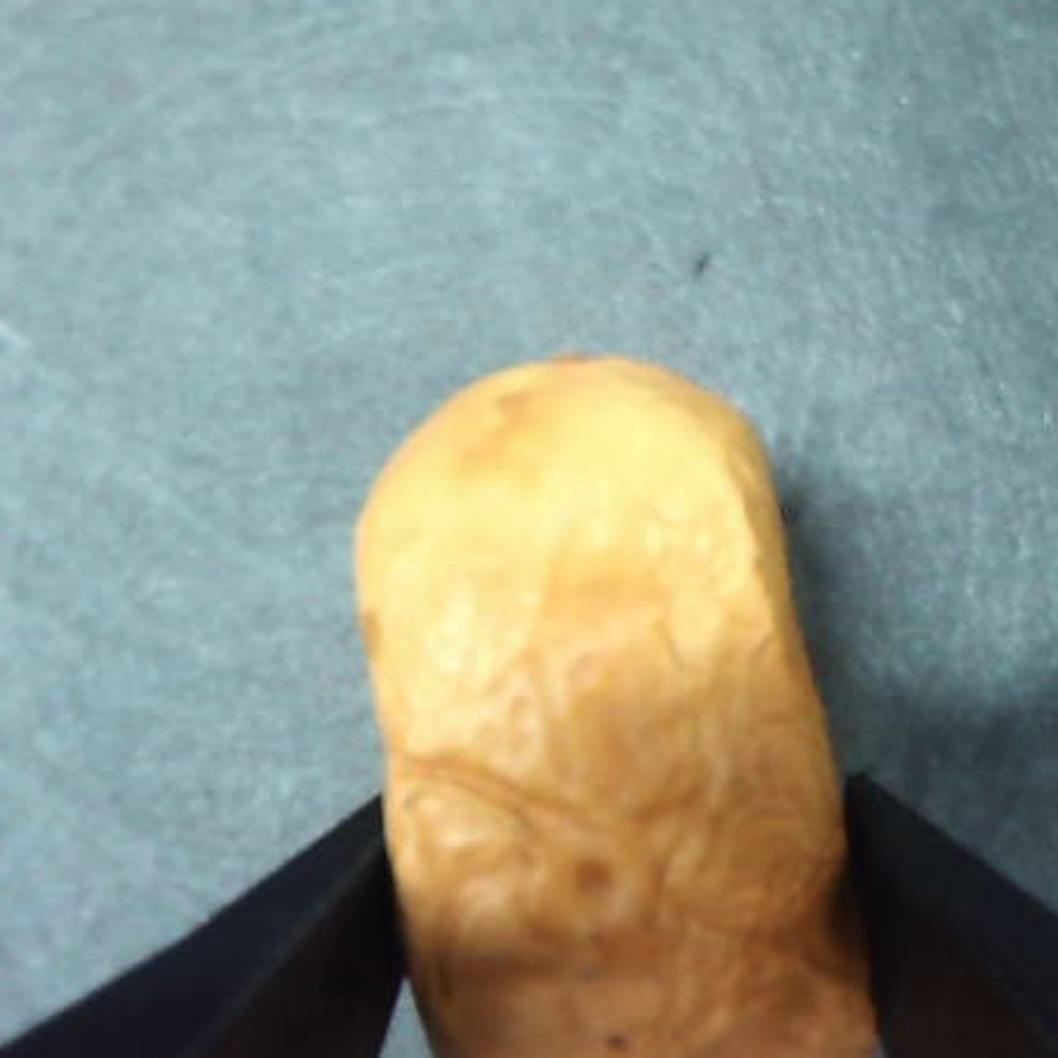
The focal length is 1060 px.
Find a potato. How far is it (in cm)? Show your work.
Location: (598, 779)
Endpoints: (386, 787), (825, 722)
Size in the image = √((825 - 386)² + (787 - 722)²) = 444 px
Actual size ≈ 4.3 cm
Distance from the camera = focal length · actual size / size in the image = 1060 · 4.3 / 444 = 10.3 cm
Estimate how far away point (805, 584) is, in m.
0.152
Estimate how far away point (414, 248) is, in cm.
15.5
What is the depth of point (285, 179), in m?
0.155
